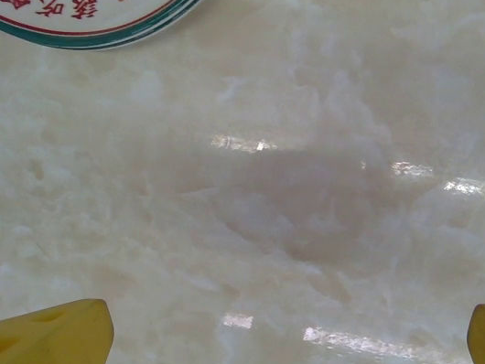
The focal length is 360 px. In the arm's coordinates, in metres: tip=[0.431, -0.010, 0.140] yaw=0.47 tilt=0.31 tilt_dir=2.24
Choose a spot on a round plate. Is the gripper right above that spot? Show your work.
Round plate: pixel (92, 3)
Going straight down, the gripper lands at: (302, 214)
Gap right in the picture ~ -0.115 m
Gap up in the picture ~ 0.118 m
Picture right, in the arm's axes = (cos(yaw), sin(yaw)) = (cos(0.47), sin(0.47)) = (0.892, 0.453)
Picture up, in the arm's axes = (-sin(yaw), cos(yaw)) = (-0.453, 0.892)
Move = gap right * picture right + gap up * picture up = -0.115 * (0.892, 0.453) + 0.118 * (-0.453, 0.892) = (-0.156, 0.053) m
Goal = tip + move = (0.431, -0.010) + (-0.156, 0.053) = (0.275, 0.043) m
Length of the move = sqrt((-0.156)**2 + 0.053**2) = 0.165 m
Lined up (within 0.02 m)? 0.165 >= 0.02, so no
